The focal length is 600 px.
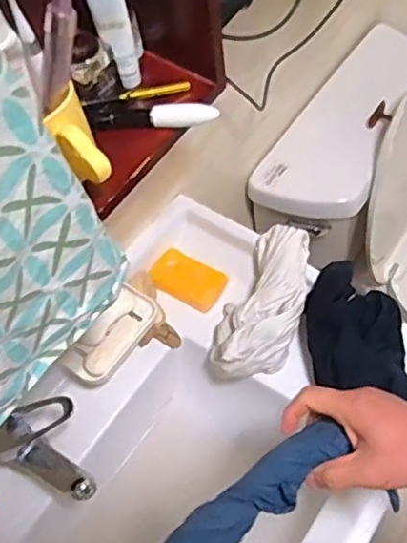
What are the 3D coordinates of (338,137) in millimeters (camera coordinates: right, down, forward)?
(263, -253, 1151)

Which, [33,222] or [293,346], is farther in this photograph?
[293,346]

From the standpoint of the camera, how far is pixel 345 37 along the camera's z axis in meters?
1.191

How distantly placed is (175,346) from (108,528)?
27.1 centimetres

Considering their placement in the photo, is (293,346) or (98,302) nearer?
(98,302)

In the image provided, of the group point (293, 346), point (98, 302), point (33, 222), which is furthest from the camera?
point (293, 346)

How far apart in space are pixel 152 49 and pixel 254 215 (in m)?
0.549

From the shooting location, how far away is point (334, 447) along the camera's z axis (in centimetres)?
50.3

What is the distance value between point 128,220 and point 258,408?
1.114 feet

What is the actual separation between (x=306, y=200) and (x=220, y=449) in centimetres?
47.5

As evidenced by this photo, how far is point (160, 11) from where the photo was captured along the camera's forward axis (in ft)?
2.068

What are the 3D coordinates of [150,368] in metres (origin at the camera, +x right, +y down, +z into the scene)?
(-0.073, 0.140, 0.854)

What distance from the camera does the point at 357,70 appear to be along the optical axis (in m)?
1.194

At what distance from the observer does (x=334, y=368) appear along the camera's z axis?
71.1cm

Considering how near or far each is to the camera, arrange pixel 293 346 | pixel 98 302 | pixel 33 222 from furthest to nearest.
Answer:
pixel 293 346 > pixel 98 302 > pixel 33 222

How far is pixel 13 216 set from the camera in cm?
40.6

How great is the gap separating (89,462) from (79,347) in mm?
176

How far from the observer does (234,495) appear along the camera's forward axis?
1.635ft

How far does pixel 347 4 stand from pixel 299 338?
73.7cm

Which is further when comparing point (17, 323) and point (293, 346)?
point (293, 346)

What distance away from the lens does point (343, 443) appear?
503 mm

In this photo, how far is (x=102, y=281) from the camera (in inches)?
20.01

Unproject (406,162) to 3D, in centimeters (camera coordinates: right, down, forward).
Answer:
(42.0, -22.1, 121.7)
